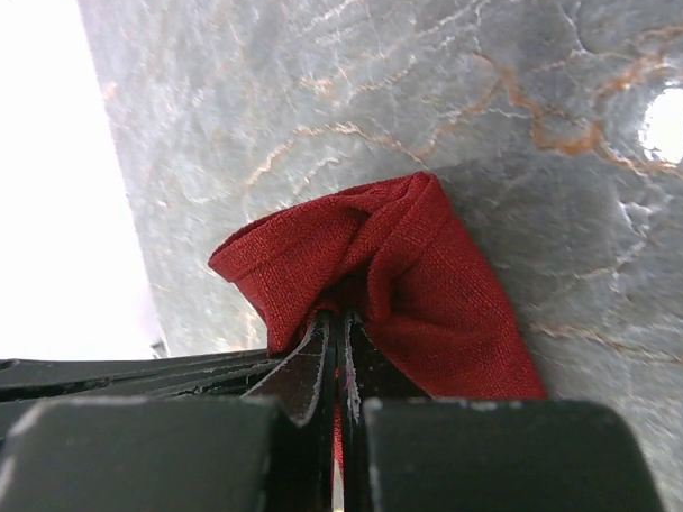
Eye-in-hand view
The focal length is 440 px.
From the viewpoint of this photo, the spot at <198, 243> is 33.6 cm away.
From the viewpoint of this photo, the spot at <636, 274> is 9.9 cm away.
The direct distance between the spot at <198, 243> and the spot at <470, 426> works out to 32.6 cm.
Along the camera's viewing axis, the spot at <103, 126> is 47.4 cm out.
The distance between the lens and the spot at <327, 228> is 12.5 cm.
Looking through the camera, the spot at <440, 53> is about 12.3 cm away.
